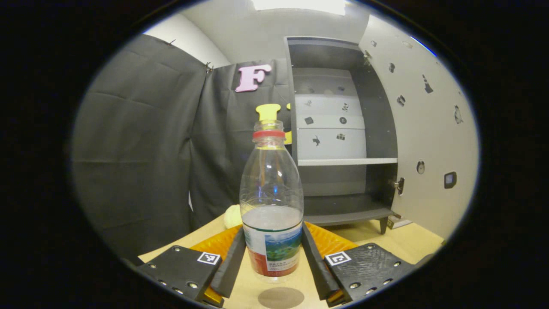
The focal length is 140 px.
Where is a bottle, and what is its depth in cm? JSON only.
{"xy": [271, 190], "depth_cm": 9.9}
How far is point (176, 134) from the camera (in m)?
0.776
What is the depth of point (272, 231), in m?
0.091
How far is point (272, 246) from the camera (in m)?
0.091
